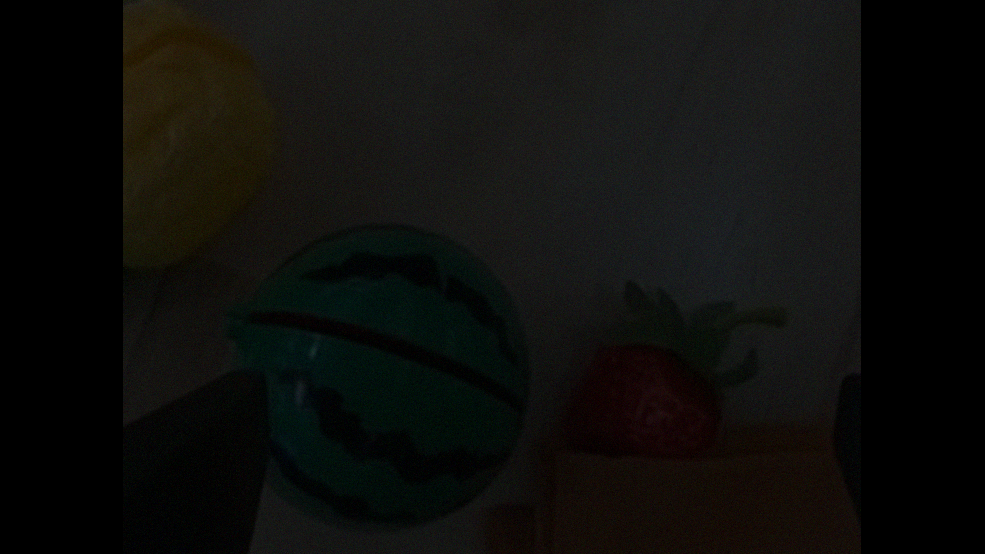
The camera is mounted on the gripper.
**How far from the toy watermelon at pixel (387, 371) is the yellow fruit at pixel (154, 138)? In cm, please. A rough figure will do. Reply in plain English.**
The distance of the yellow fruit at pixel (154, 138) from the toy watermelon at pixel (387, 371) is about 7 centimetres.

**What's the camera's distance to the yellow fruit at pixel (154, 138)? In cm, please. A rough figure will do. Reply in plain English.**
From where the picture was taken, the yellow fruit at pixel (154, 138) is about 18 centimetres away.

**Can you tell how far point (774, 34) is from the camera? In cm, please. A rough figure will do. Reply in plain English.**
Seen from the camera, point (774, 34) lies at a depth of 22 centimetres.

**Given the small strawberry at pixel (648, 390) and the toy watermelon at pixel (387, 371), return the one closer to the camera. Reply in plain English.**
Between the small strawberry at pixel (648, 390) and the toy watermelon at pixel (387, 371), the one more in the foreground is the toy watermelon.

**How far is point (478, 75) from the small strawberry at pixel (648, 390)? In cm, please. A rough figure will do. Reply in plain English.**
A straight line from point (478, 75) to the small strawberry at pixel (648, 390) would be 9 centimetres long.

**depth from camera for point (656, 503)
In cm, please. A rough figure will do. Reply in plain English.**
From the lens, point (656, 503) is about 20 centimetres away.

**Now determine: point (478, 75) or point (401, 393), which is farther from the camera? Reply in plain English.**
Of point (478, 75) and point (401, 393), the more distant from the viewpoint is point (478, 75).

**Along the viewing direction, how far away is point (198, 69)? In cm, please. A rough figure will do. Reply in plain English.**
The range from the camera to point (198, 69) is 18 centimetres.

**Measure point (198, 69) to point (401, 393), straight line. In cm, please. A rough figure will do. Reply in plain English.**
Straight-line distance, point (198, 69) to point (401, 393): 8 centimetres.

